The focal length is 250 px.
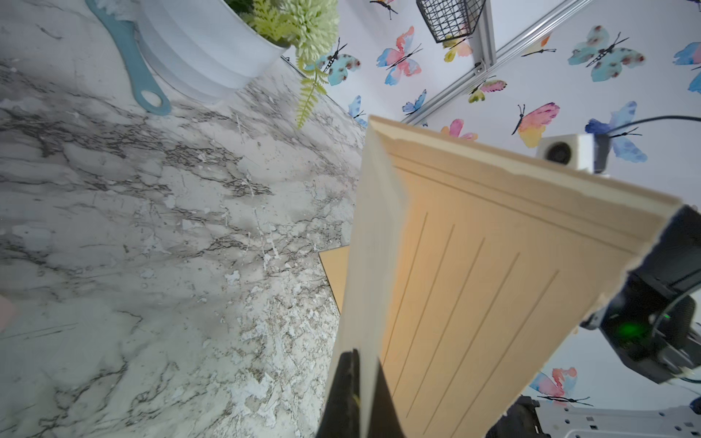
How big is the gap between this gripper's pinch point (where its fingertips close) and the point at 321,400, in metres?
0.219

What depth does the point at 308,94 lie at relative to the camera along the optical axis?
0.317m

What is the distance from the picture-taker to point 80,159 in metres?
0.182

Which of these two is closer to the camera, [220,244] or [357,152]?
[220,244]

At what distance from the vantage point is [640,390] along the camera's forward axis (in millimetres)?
543

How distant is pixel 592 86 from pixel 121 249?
949 mm

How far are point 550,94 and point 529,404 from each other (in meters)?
0.708

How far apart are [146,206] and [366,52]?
23.40 inches

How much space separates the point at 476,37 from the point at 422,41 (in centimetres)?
16.3

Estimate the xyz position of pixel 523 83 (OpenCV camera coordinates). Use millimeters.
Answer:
(486, -376, 705)

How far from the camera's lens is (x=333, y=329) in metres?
0.324

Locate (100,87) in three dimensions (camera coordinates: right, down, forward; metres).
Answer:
(-0.218, -0.110, 0.211)

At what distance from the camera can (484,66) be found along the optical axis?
736 mm

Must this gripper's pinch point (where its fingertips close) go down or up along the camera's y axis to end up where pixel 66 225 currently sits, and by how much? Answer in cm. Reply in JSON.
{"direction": "up", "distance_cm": 5.0}

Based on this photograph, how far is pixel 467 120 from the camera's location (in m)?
0.786

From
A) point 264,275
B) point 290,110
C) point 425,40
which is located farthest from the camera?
point 425,40

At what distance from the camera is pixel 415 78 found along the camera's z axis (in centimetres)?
73.2

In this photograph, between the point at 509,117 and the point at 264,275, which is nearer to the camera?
the point at 264,275

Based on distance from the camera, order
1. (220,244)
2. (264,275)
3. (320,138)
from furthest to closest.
1. (320,138)
2. (264,275)
3. (220,244)

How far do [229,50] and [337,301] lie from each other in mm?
302

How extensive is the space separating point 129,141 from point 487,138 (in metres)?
0.830

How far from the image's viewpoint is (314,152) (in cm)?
46.9

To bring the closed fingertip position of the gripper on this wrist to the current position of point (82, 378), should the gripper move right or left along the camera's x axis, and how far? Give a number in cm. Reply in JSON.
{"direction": "left", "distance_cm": 15.9}

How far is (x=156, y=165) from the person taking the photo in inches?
8.80

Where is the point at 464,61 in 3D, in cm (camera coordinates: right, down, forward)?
(33.0, -45.4, 73.5)

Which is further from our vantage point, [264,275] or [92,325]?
[264,275]

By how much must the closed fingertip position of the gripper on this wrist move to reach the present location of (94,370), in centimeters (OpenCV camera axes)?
(-15.7, 3.3, 5.3)
